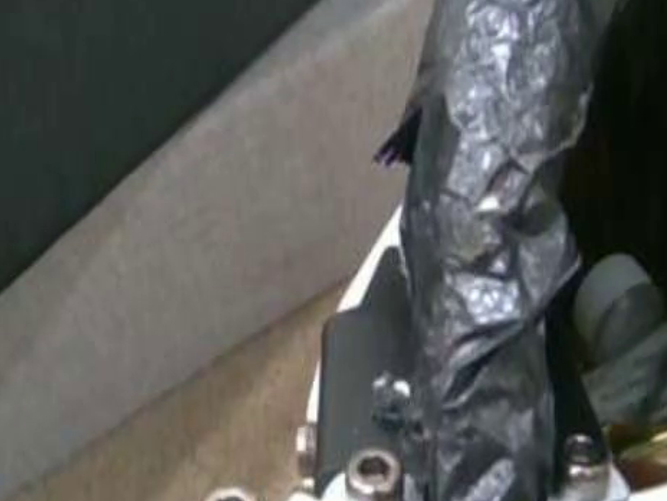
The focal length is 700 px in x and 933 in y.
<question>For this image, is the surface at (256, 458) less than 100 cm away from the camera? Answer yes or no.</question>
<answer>Yes.</answer>
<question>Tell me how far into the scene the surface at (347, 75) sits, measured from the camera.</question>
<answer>44.5 cm.</answer>
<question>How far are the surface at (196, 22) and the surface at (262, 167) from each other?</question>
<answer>9.4 cm.</answer>
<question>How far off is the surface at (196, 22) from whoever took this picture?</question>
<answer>37.6 cm.</answer>
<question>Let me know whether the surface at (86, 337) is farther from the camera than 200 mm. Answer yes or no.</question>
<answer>Yes.</answer>
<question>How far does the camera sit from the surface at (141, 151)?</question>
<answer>39.0 cm.</answer>
